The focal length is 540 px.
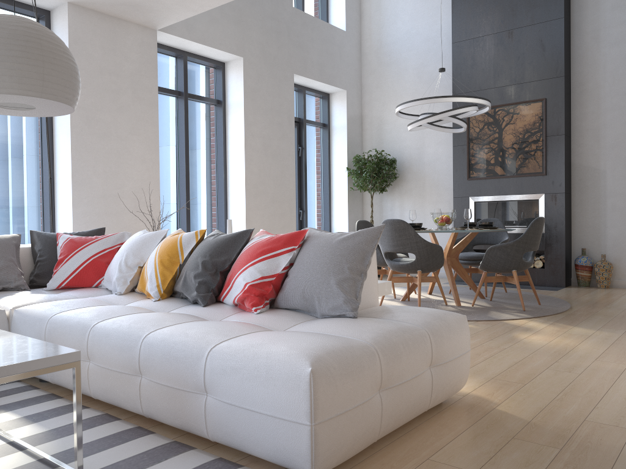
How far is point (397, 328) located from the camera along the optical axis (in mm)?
2237

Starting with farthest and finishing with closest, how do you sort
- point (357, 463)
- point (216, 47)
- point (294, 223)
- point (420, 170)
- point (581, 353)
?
point (420, 170) > point (294, 223) > point (216, 47) > point (581, 353) > point (357, 463)

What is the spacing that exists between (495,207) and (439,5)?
323 centimetres

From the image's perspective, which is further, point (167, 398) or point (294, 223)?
point (294, 223)

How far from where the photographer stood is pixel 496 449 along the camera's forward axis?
6.68 ft

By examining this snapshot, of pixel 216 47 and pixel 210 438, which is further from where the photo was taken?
pixel 216 47

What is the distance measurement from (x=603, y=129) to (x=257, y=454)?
6652mm

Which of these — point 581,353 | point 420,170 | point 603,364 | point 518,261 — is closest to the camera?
point 603,364

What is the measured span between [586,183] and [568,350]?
4.13m

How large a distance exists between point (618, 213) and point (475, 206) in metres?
1.75

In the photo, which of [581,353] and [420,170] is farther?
[420,170]

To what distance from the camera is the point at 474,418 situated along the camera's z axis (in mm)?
2361

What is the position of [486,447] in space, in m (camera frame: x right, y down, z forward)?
(0.66, 0.81, 2.06)

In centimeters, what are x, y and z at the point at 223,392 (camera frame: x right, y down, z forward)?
(-32, 56, 192)

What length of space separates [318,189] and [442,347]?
6685 millimetres

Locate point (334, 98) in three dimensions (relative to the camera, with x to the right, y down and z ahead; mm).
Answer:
(346, -2232, 8898)

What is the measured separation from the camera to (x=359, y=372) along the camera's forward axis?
1.88 m

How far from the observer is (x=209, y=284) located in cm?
288

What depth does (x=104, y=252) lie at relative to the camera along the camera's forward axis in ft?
12.5

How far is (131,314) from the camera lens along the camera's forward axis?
8.79 feet

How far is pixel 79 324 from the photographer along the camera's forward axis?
8.49 feet

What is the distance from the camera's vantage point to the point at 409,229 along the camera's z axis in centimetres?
515

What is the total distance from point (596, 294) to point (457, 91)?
3318mm
